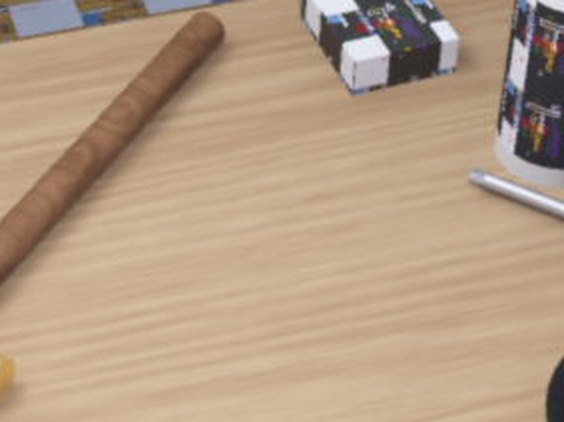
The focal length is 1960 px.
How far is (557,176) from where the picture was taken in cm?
116.9

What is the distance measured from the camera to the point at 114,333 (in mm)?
1076

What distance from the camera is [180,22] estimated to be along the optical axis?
1.281 metres

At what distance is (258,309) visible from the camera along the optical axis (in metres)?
1.094

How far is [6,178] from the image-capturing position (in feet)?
3.822

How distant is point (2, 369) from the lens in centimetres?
102.6

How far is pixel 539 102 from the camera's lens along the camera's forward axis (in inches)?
44.76
